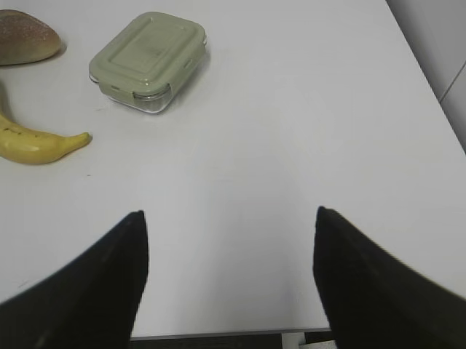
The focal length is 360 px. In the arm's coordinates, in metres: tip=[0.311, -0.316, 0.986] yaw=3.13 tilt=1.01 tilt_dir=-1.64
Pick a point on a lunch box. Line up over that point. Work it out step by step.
Lunch box: pixel (149, 62)
Going straight down, the gripper lands at: (203, 333)
Error right in the picture ≈ -0.071 m
Error up in the picture ≈ 0.283 m
Picture right, in the arm's axes = (cos(yaw), sin(yaw)) = (cos(3.13), sin(3.13)) = (-1.000, 0.012)
Picture up, in the arm's axes = (-sin(yaw), cos(yaw)) = (-0.012, -1.000)
Move = error right × picture right + error up × picture up = -0.071 × (-1.000, 0.012) + 0.283 × (-0.012, -1.000) = (0.068, -0.284) m
New position = tip + move = (0.311, -0.316) + (0.068, -0.284) = (0.379, -0.600) m
Distance to move = √(0.068² + (-0.284)²) = 0.292 m
Lined up before the move (within 0.02 m)? 0.292 ≥ 0.02, so no
